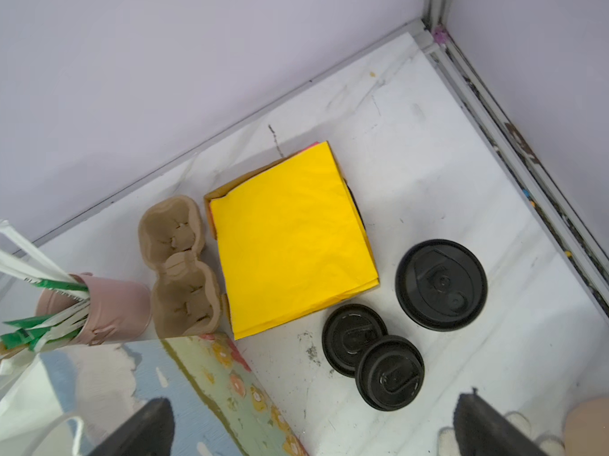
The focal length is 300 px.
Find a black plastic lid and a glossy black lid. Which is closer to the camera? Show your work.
Black plastic lid: pixel (442, 286), depth ≈ 29.6 cm
Glossy black lid: pixel (388, 377), depth ≈ 36.5 cm
Compare the depths: 29.6 < 36.5
Closer to the camera: black plastic lid
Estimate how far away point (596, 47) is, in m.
0.306
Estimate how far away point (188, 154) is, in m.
0.565
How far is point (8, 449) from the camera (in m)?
0.258
